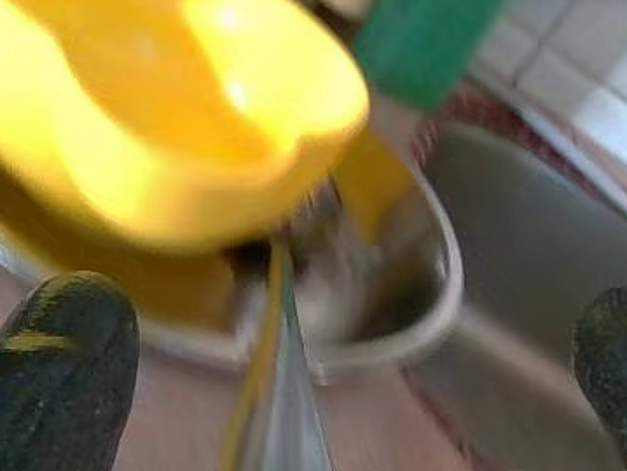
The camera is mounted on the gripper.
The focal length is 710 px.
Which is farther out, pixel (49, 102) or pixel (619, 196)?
pixel (619, 196)
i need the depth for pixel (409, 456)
0.186 m
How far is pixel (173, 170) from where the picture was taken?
0.128 m
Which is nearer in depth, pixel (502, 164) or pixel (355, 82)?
pixel (355, 82)
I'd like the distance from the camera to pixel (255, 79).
0.224 m
